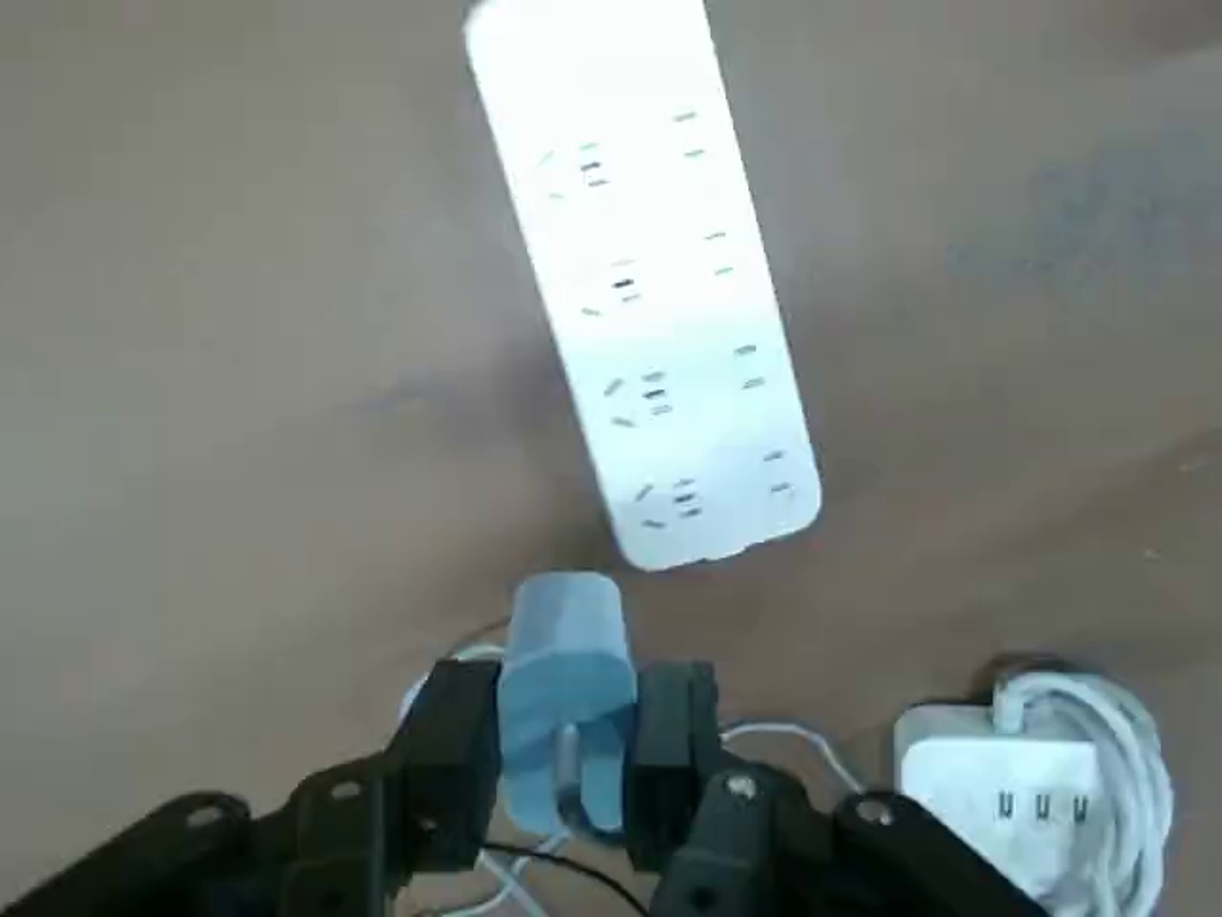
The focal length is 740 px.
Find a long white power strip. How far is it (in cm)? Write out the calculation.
Location: (600, 90)
Edge pixels: (542, 294), (761, 239)
Size in pixels = √((761 - 542)² + (294 - 239)²) = 226 px
Actual size ≈ 8.1 cm
Distance from the camera = focal length × actual size / size in pixels = 740 × 8.1 / 226 = 26.5 cm
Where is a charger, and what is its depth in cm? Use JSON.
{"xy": [1051, 778], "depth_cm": 29.8}
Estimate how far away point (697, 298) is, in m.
0.268
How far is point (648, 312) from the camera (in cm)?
26.9
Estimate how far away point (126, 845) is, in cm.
8.7
